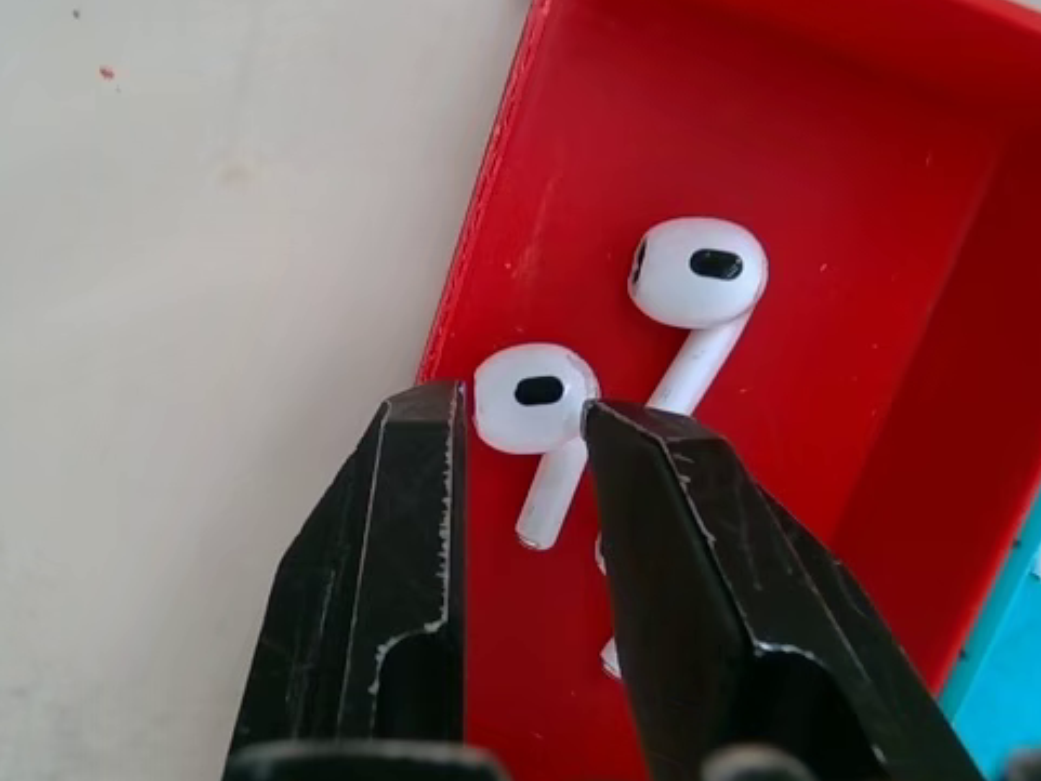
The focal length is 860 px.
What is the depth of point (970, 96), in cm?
11.1
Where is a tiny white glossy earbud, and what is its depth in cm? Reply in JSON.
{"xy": [700, 271], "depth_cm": 11.1}
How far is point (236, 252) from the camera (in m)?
0.121
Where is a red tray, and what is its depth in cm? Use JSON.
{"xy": [940, 156], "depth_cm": 11.9}
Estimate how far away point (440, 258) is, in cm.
12.2
